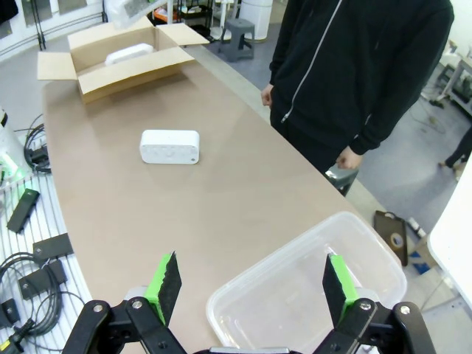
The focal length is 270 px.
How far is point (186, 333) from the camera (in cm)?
41.2
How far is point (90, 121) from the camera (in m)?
0.692
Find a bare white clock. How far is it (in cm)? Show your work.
Position in the image: (170, 146)
Edge pixels: (139, 147), (199, 147)
Size in the image = 199 - 139 = 60 px
Actual size ≈ 13.7 cm
Distance = focal length · actual size / size in the image = 270 · 13.7 / 60 = 61.6 cm
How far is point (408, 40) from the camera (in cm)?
49.6
